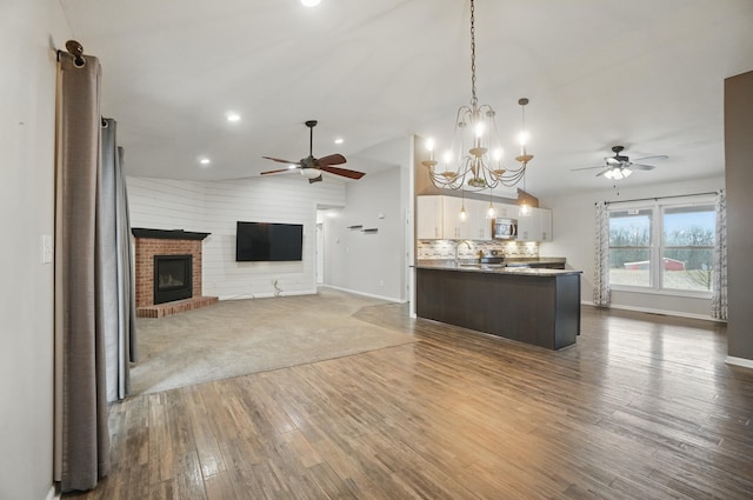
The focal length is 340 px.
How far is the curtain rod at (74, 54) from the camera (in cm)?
176.7
